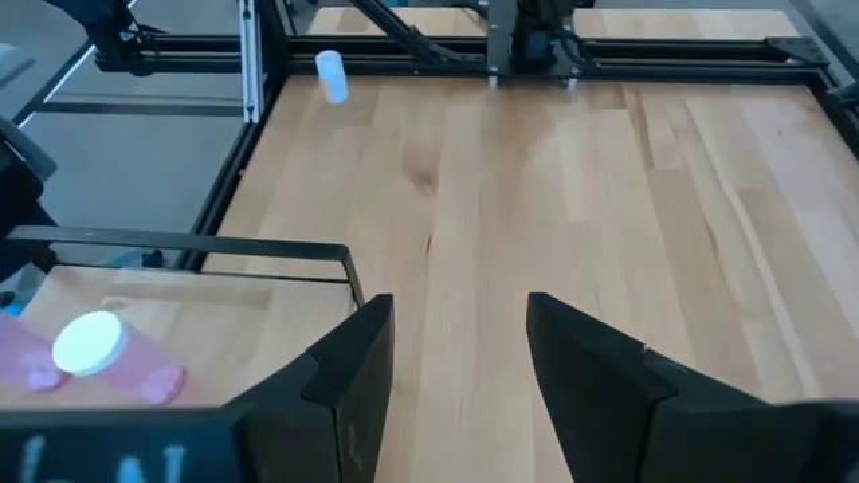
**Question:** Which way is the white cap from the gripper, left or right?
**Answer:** Left.

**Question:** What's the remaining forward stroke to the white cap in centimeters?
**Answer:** 5.9 cm.

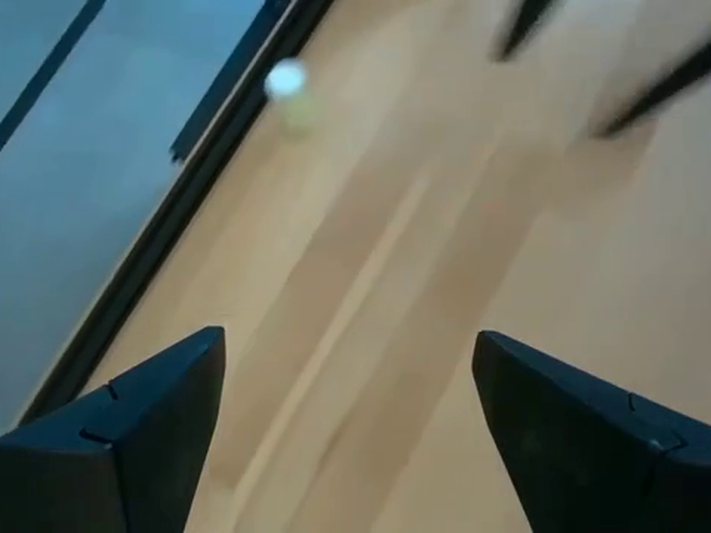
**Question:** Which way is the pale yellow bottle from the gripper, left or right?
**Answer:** Left.

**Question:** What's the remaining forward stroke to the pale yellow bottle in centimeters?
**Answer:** 28.7 cm.

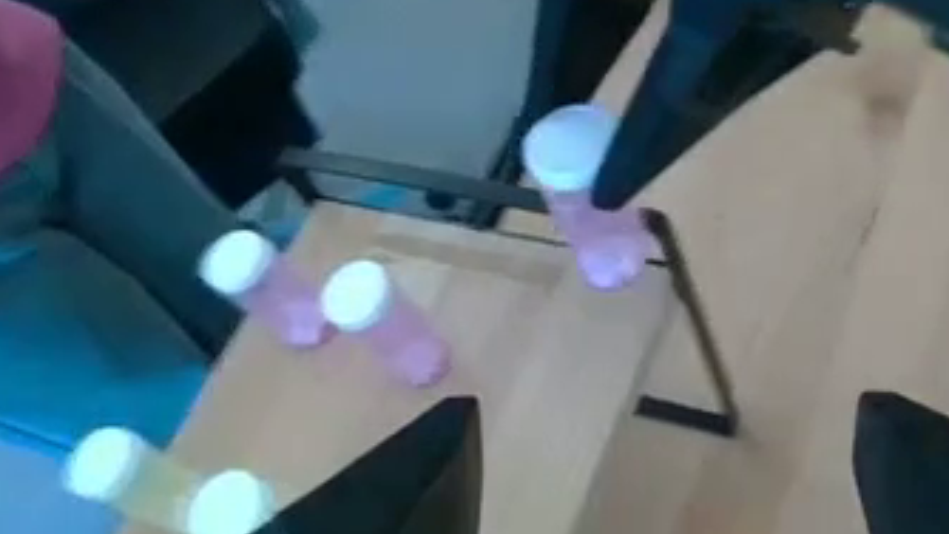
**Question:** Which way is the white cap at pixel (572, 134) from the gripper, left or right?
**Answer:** Left.

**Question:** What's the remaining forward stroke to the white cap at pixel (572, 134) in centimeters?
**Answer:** 16.1 cm.

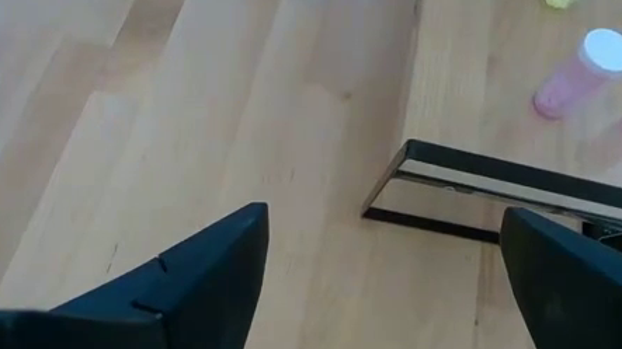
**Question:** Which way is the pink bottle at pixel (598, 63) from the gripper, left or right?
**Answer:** Right.

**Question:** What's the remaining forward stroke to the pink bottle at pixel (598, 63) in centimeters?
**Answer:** 14.0 cm.

